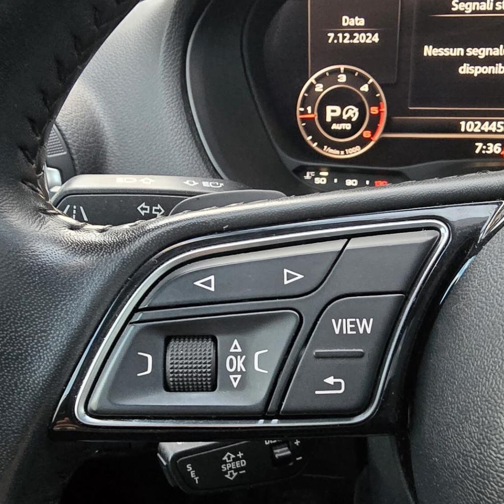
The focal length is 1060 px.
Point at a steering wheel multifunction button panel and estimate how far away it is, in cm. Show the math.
Location: (262, 331)
Opposite edges: (75, 401), (447, 240)
Size in pixels = √((447 − 75)² + (401 − 240)²) = 405 px
Real size ≈ 9.2 cm
Distance = focal length × real size / size in pixels = 1060 × 9.2 / 405 = 24.1 cm
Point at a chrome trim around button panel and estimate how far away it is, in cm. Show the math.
Location: (227, 251)
Opposite edges: (61, 402), (449, 241)
Size in pixels = √((449 − 61)² + (402 − 241)²) = 420 px
Real size ≈ 9.5 cm
Distance = focal length × real size / size in pixels = 1060 × 9.5 / 420 = 24.0 cm
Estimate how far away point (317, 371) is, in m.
0.240
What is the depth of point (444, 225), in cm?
23.8
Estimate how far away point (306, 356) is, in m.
0.240
